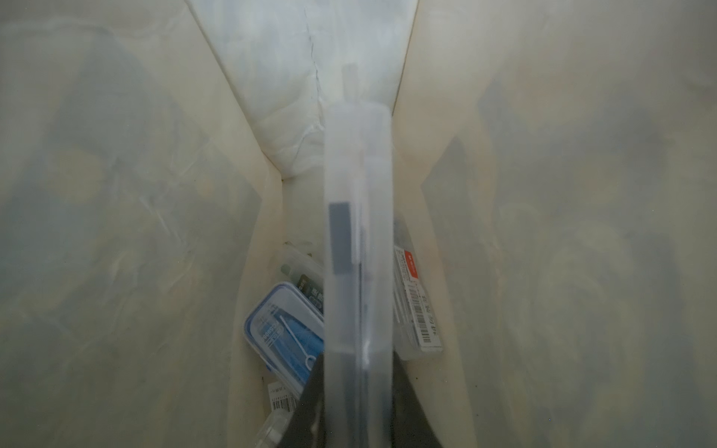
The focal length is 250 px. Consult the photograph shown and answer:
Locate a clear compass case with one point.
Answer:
[356,174]

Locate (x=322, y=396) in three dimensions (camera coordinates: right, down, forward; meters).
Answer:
(-0.009, 0.045, 0.070)

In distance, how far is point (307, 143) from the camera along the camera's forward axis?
0.256 meters

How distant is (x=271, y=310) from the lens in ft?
0.642

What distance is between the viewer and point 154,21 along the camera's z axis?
0.102 metres

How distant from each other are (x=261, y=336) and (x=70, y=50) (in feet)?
0.573

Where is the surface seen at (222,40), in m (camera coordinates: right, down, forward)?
(-0.077, -0.099, 0.145)

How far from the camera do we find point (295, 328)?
7.49 inches

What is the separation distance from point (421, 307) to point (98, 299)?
0.171 m

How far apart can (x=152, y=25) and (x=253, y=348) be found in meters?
0.188

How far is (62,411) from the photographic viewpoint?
0.286 ft

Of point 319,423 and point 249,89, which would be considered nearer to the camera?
point 319,423

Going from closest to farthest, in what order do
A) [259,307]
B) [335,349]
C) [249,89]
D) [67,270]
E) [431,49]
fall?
[335,349] → [67,270] → [431,49] → [249,89] → [259,307]

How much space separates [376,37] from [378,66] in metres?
0.019

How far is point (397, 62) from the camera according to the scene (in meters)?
0.168

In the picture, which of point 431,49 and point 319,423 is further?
point 431,49

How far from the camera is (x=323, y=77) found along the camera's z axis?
187mm

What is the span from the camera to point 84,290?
9.0 centimetres
